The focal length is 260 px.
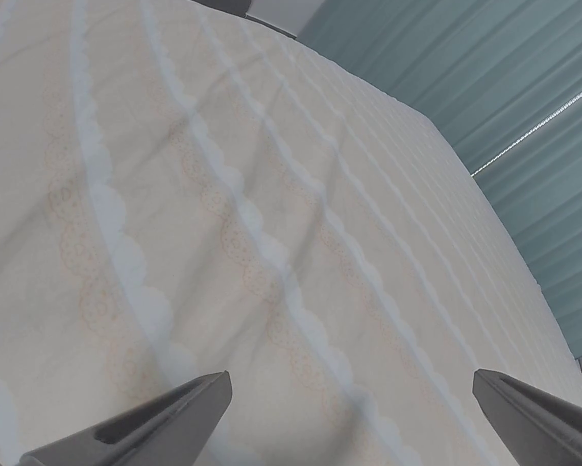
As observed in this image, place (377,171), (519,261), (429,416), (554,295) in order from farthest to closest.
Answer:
(554,295), (519,261), (377,171), (429,416)

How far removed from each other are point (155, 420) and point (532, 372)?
1.814ft

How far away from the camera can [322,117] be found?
0.324 meters

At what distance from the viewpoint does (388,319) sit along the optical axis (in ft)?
0.626

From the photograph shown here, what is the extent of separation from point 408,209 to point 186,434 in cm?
32.4

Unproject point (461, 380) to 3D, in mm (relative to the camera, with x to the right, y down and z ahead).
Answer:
(157, 143, 195)

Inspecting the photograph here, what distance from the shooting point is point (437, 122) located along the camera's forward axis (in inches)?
48.62

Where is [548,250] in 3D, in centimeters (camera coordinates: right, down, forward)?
(131.9, 7.3, 96.0)

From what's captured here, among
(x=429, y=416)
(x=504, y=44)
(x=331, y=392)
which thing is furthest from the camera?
(x=504, y=44)

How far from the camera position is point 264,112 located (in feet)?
0.834

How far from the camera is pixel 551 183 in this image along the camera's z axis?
35.14 inches

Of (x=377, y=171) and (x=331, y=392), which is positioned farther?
(x=377, y=171)

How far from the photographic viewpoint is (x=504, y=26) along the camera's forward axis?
85.0 cm

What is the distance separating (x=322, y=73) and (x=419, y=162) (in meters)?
0.252

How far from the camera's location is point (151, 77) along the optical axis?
0.193 meters

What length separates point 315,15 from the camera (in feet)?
5.351

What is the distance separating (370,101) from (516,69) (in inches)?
43.46

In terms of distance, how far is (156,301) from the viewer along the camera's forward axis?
0.117 metres

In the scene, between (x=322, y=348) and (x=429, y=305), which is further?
(x=429, y=305)

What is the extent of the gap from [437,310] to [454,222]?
0.805ft

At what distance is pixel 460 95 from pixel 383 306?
1439mm

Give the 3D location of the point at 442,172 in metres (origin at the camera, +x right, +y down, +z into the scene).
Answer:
(0.364, -0.154, 0.573)

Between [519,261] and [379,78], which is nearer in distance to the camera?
[519,261]
